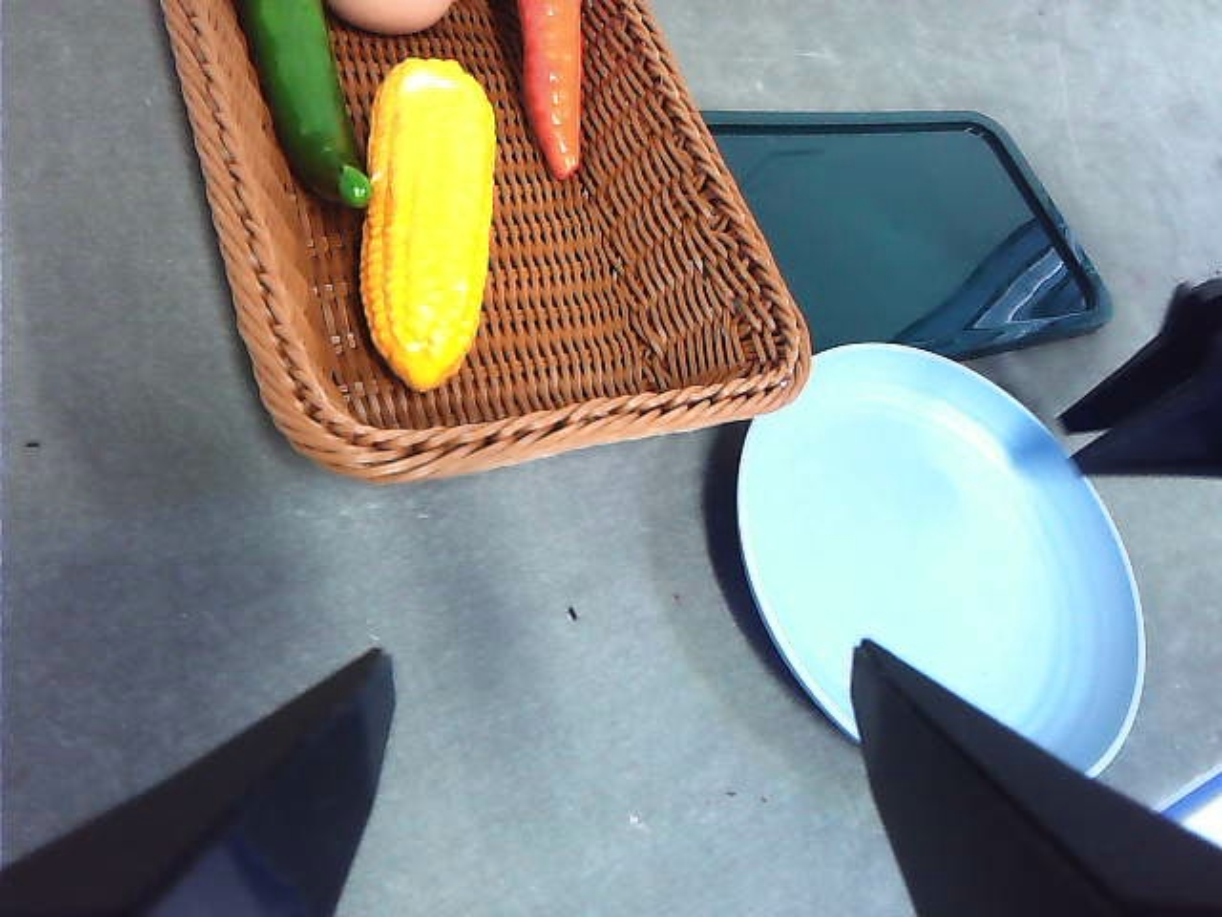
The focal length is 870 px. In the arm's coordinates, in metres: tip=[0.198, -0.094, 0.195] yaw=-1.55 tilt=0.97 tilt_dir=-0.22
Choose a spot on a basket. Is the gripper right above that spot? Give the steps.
Basket: pixel (631, 308)
Where the gripper would land: (439, 859)
Error right in the image ≈ 0.055 m
Error up in the image ≈ 0.218 m
Image right, in the arm's axes = (cos(yaw), sin(yaw)) = (cos(-1.55), sin(-1.55)) = (0.021, -1.000)
Image up, in the arm's axes = (-sin(yaw), cos(yaw)) = (1.000, 0.021)
Move = error right * image right + error up * image up = 0.055 * (0.021, -1.000) + 0.218 * (1.000, 0.021) = (0.219, -0.050) m
New position = tip + move = (0.198, -0.094) + (0.219, -0.050) = (0.417, -0.144) m
Length of the move = sqrt(0.219^2 + (-0.050)^2) = 0.225 m
Lined up (within 0.02 m)? 0.225 >= 0.02, so no
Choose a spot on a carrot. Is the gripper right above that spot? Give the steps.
Carrot: pixel (550, 79)
Where the gripper would land: (439, 859)
Error right in the image ≈ 0.006 m
Error up in the image ≈ 0.306 m
Image right, in the arm's axes = (cos(yaw), sin(yaw)) = (cos(-1.55), sin(-1.55)) = (0.021, -1.000)
Image up, in the arm's axes = (-sin(yaw), cos(yaw)) = (1.000, 0.021)
Move = error right * image right + error up * image up = 0.006 * (0.021, -1.000) + 0.306 * (1.000, 0.021) = (0.306, 0.000) m
New position = tip + move = (0.198, -0.094) + (0.306, 0.000) = (0.504, -0.094) m
Length of the move = sqrt(0.306^2 + 0.000^2) = 0.306 m
Lined up (within 0.02 m)? 0.306 >= 0.02, so no
